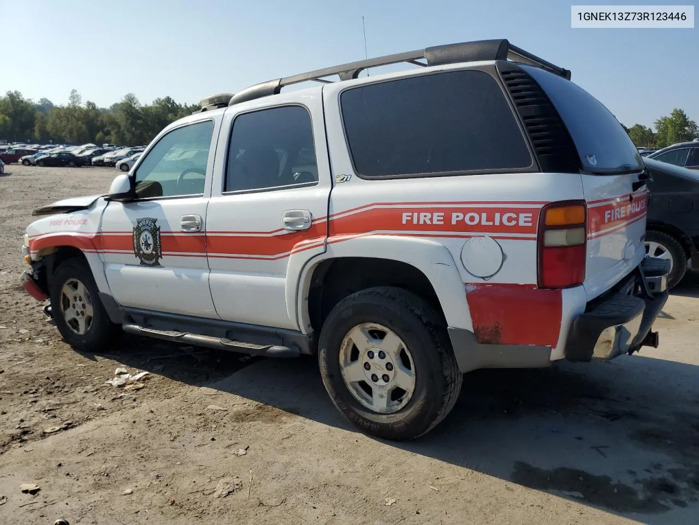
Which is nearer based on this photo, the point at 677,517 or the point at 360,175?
the point at 677,517

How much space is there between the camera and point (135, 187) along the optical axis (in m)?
4.58

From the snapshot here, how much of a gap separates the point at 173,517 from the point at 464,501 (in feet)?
4.54

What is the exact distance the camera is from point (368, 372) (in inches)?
134

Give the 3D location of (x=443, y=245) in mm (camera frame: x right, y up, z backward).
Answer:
(475, 87, -2980)

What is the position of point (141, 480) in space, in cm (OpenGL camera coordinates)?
(-110, -115, -309)

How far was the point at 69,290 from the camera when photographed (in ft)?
17.2

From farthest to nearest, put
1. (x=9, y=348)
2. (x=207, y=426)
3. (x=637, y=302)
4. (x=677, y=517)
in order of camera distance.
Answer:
1. (x=9, y=348)
2. (x=207, y=426)
3. (x=637, y=302)
4. (x=677, y=517)

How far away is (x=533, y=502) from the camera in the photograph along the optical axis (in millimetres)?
2775

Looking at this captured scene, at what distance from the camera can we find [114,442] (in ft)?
11.5

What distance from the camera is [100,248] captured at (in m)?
4.76

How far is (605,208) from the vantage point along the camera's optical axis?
3021 mm

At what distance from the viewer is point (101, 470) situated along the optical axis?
3201mm

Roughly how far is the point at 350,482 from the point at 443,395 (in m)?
0.66

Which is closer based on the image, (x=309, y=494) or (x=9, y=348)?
(x=309, y=494)

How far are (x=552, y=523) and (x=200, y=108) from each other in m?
3.79

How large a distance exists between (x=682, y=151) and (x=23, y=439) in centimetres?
1038

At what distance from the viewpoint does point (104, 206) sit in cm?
479

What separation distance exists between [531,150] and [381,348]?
1.32 metres

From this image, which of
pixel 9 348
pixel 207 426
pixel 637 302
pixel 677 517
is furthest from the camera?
pixel 9 348

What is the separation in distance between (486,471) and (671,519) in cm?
85

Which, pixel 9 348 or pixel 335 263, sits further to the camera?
pixel 9 348

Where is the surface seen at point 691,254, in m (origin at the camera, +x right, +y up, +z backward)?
(3.79, 0.09, -6.50)
